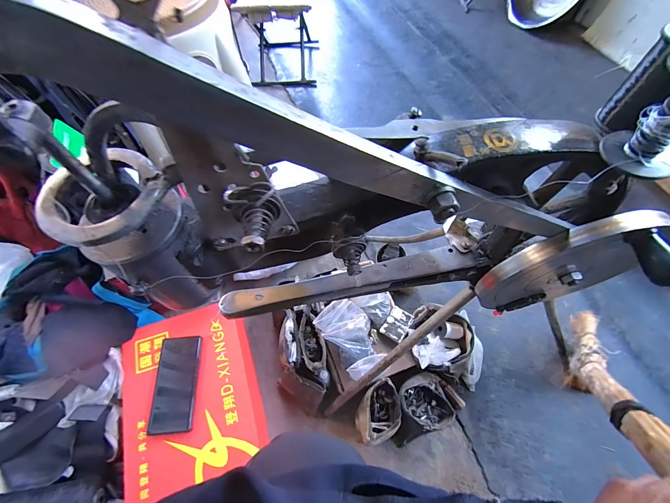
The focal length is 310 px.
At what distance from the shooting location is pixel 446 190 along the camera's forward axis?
0.169 m

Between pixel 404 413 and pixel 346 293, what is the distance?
14.83 inches

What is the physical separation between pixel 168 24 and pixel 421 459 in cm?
92.2

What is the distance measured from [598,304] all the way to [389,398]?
54.7 centimetres

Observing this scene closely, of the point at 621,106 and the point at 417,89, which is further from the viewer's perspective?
the point at 417,89

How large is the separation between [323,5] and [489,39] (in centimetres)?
66.0

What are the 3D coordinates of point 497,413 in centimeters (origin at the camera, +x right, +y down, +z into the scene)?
(32.7, 32.8, 62.8)

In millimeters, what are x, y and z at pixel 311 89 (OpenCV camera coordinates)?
(-82, -556, 1068)

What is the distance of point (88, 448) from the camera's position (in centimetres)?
51.3

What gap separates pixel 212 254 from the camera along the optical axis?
198 millimetres

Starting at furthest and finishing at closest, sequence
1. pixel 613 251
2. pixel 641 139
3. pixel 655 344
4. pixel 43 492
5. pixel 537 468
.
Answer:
pixel 655 344, pixel 537 468, pixel 43 492, pixel 613 251, pixel 641 139

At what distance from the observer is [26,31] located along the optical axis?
0.257 feet

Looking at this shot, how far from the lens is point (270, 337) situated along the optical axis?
2.296 feet

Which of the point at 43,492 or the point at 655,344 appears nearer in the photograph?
the point at 43,492

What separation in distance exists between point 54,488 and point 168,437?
0.169m

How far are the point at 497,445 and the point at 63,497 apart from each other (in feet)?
2.401

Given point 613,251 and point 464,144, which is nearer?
point 464,144

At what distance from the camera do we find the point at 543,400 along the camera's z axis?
62.7cm

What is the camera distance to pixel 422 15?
1195 mm

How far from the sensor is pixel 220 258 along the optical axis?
0.204 meters

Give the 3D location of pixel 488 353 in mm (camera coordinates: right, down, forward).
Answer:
(338, 224, 685)

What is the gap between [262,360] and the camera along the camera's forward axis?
67.1 centimetres

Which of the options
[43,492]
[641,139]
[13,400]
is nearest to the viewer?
[641,139]
